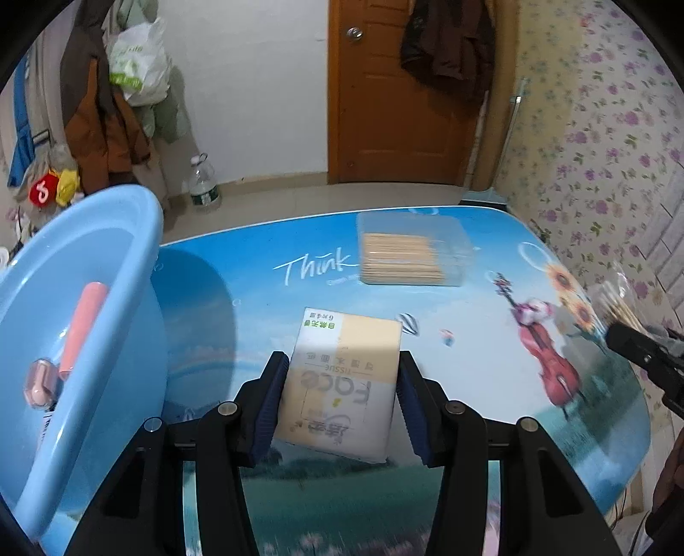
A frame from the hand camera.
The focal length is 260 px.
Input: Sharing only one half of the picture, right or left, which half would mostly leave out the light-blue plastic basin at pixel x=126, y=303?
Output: right
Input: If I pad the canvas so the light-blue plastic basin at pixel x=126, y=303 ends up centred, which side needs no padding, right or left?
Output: right
